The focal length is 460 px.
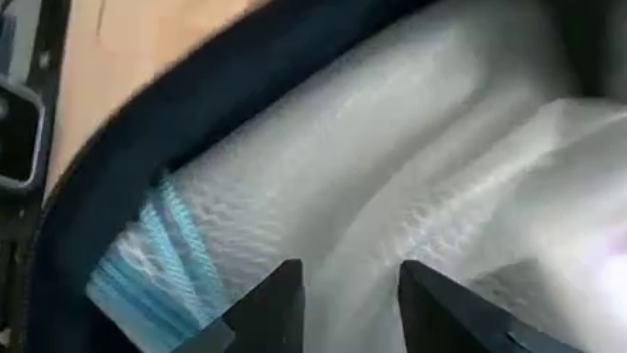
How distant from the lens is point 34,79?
0.748 ft

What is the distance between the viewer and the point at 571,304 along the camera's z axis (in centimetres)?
10.8

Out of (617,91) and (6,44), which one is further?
(6,44)

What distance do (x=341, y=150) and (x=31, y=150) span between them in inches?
5.64

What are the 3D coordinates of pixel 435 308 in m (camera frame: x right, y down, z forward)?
(0.022, 0.024, 0.081)

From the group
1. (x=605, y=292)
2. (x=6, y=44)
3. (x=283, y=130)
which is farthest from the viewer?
(x=6, y=44)

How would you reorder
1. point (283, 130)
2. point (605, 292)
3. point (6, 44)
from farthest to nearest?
point (6, 44) → point (283, 130) → point (605, 292)

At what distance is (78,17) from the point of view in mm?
235

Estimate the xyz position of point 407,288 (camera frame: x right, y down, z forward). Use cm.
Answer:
(2.0, 2.4, 9.7)

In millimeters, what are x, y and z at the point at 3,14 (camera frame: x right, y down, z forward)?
(-143, -74, 213)

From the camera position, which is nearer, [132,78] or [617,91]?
[617,91]

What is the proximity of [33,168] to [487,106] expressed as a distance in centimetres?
18.6

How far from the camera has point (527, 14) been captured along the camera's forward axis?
157 mm

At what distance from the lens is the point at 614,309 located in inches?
4.29

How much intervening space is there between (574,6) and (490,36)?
0.03m

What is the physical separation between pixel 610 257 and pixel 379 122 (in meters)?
0.07

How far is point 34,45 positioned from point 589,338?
0.27 meters

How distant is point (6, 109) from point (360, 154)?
5.96 inches

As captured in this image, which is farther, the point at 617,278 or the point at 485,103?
the point at 485,103

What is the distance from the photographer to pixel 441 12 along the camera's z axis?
0.16 meters

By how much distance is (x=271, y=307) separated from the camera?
77 millimetres

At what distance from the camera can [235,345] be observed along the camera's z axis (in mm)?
63

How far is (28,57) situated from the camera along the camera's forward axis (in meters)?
0.23
